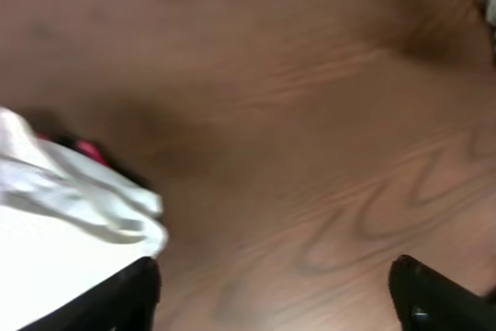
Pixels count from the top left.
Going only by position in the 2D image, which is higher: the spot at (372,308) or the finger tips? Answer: the finger tips
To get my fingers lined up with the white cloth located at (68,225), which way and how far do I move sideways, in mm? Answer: left: 174
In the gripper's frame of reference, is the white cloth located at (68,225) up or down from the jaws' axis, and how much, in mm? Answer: down: 82
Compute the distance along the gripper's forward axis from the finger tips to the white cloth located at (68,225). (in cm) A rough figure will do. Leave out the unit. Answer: 13
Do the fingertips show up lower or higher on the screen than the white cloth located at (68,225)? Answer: lower
